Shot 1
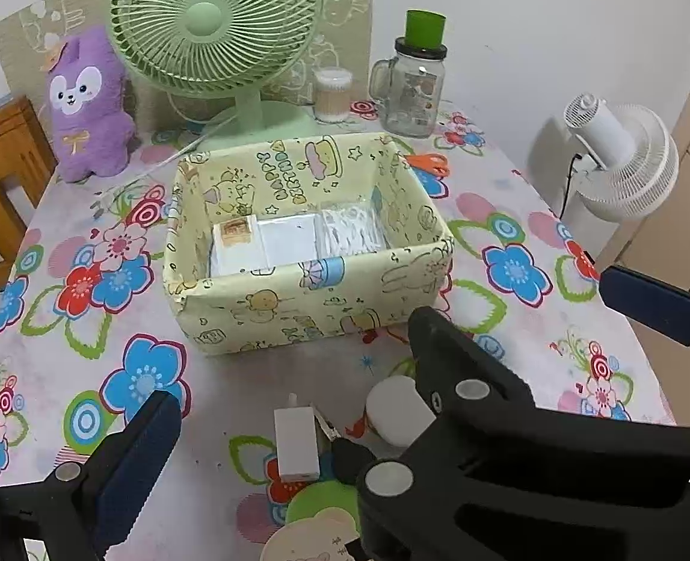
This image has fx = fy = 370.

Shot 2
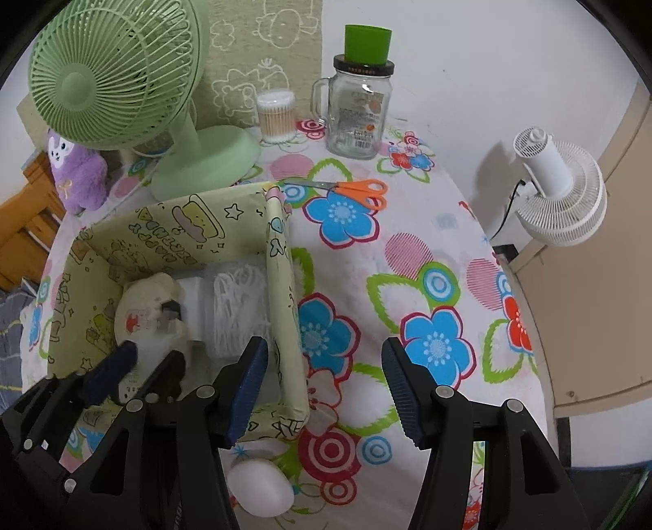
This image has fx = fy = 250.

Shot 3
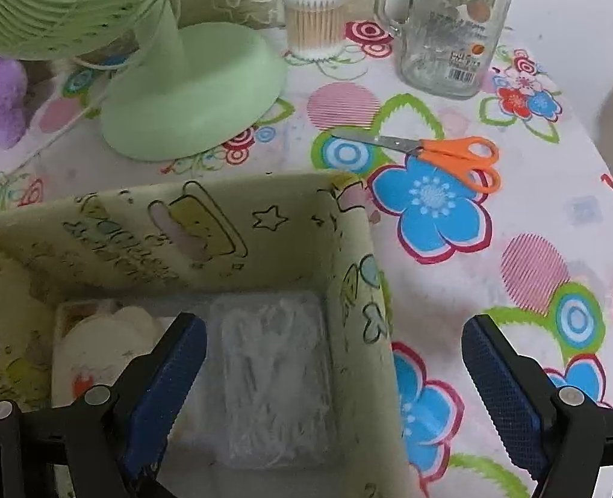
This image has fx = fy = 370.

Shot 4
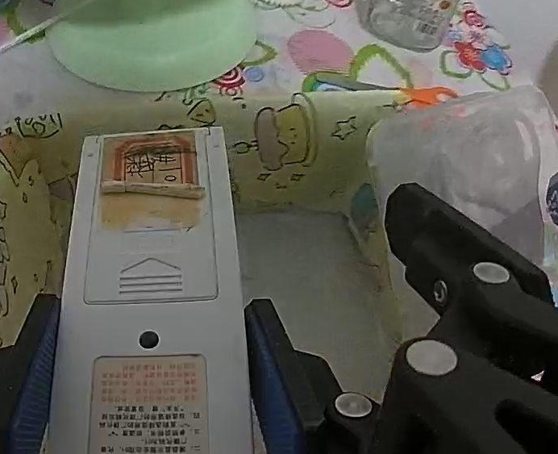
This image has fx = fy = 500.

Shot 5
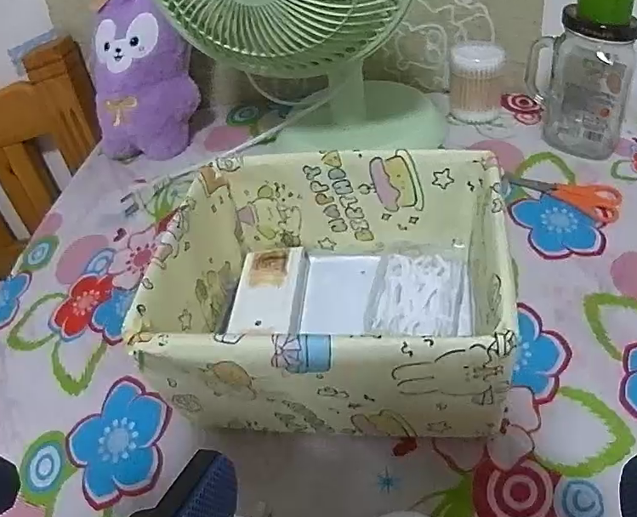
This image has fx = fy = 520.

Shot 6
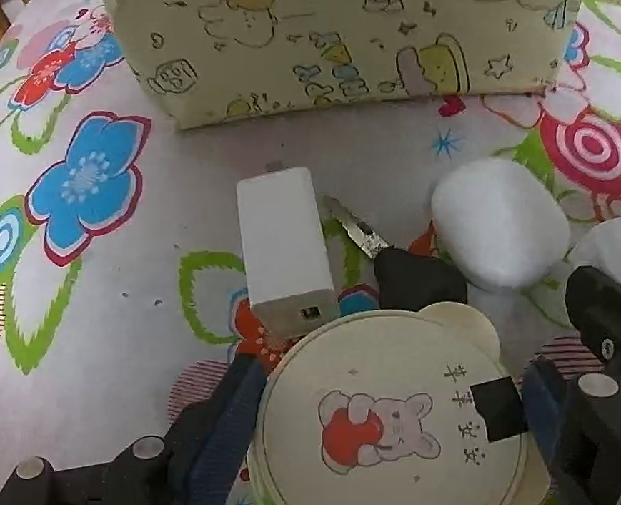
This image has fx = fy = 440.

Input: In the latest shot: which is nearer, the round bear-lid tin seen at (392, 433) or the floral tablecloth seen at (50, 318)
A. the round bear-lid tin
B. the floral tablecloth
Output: A
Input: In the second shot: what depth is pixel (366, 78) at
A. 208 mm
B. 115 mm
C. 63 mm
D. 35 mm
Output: A
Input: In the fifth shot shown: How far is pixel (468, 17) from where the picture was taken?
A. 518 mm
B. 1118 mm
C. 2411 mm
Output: A
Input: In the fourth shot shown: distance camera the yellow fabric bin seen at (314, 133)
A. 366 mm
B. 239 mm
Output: B
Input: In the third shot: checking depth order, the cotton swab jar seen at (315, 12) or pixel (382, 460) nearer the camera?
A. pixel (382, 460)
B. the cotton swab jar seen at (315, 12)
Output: A
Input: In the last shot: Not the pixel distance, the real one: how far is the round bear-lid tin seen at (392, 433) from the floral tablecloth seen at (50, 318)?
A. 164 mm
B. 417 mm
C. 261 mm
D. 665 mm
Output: A
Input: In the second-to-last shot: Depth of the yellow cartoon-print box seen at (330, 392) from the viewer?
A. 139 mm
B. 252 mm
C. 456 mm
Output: B
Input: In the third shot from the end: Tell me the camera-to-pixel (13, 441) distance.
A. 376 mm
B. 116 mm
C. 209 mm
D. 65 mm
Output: D
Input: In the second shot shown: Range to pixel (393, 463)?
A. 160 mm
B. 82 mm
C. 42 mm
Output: A
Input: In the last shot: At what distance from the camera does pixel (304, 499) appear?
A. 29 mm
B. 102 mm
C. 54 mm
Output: B
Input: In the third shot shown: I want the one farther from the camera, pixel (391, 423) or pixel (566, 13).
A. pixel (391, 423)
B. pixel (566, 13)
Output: B
